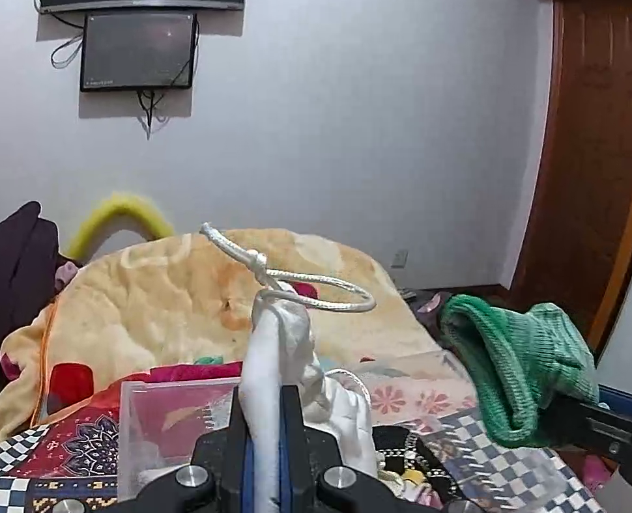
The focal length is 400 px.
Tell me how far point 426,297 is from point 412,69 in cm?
101.6

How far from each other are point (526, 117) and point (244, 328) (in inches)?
85.15

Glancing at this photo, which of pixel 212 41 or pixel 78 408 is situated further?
pixel 212 41

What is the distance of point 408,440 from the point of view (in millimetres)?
265

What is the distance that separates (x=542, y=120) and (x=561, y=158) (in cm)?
26.9

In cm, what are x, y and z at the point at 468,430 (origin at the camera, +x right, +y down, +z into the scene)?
(14.8, 15.8, 33.2)

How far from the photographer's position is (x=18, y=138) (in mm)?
1123

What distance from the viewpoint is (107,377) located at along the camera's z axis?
515mm

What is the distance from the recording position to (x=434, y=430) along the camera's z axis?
32.8 centimetres

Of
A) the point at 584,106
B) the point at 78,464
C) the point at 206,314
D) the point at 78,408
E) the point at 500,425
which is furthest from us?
the point at 584,106

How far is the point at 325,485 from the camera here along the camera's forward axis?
0.071m

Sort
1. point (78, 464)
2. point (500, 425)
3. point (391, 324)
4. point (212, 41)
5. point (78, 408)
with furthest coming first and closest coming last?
point (212, 41) > point (391, 324) > point (78, 408) > point (78, 464) > point (500, 425)

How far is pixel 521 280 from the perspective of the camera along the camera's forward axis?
7.378 feet

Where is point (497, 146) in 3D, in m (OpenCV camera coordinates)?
(1.012, -0.624, 2.007)

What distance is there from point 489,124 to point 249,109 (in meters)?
1.286

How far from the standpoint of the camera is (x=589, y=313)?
1737 mm

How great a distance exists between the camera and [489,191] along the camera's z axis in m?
2.098

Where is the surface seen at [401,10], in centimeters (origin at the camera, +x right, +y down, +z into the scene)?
(41.1, -111.0, 152.8)

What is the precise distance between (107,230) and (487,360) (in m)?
1.510

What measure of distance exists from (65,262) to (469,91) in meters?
1.899

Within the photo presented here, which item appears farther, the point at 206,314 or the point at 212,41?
the point at 212,41

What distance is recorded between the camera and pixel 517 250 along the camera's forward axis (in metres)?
2.272

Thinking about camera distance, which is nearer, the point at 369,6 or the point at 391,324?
the point at 391,324
